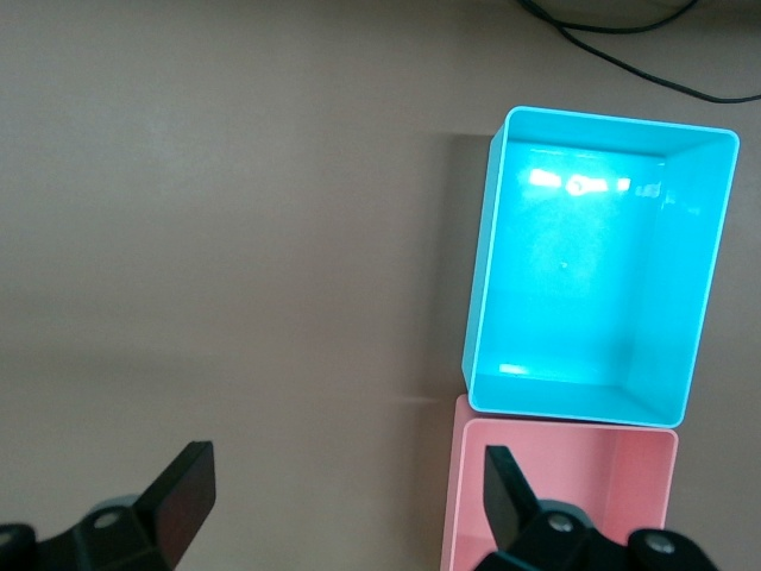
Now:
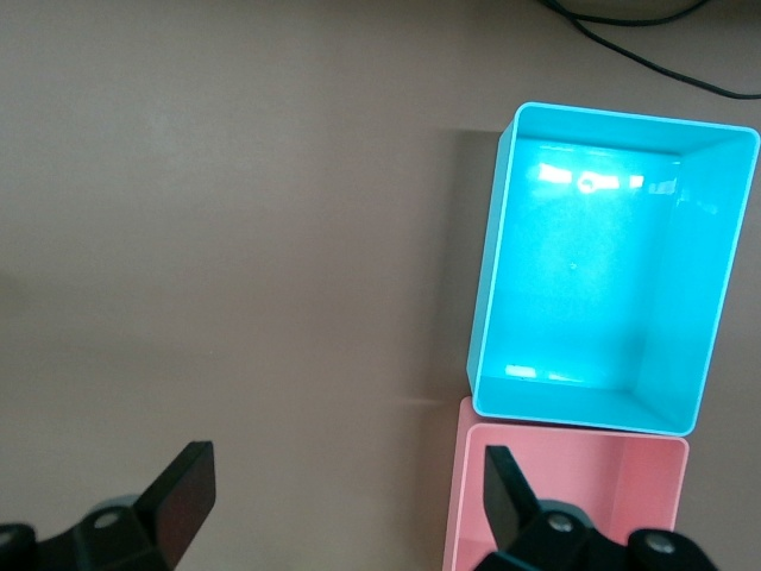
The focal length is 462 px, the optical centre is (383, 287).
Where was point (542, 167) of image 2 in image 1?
[532, 169]
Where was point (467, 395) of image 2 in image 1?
[463, 392]
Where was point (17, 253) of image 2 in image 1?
[17, 258]
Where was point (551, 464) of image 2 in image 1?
[545, 459]
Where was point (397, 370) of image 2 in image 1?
[394, 369]
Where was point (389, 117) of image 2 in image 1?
[384, 122]
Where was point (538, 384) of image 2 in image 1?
[531, 381]
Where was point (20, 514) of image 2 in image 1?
[19, 515]
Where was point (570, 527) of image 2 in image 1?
on the gripper
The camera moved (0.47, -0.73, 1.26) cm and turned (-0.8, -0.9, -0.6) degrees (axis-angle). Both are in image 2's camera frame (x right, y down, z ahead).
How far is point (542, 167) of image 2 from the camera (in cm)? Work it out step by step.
Same point in image 1: (532, 169)
Lens distortion: small
Corrected for the turn = (532, 169) rotated by (0.8, 0.9, 0.6) degrees = (542, 163)
Parallax in y = 163 − 167 = -4 px, too small to triangulate
Depth by eye ≈ 55.3 cm
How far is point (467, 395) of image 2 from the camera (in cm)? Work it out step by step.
Same point in image 1: (463, 392)
Lens distortion: small
Corrected for the turn = (463, 392) rotated by (0.8, 0.9, 0.6) degrees = (469, 386)
Parallax in y = 386 − 395 = -9 px, too small to triangulate
Depth by eye ≈ 59.2 cm
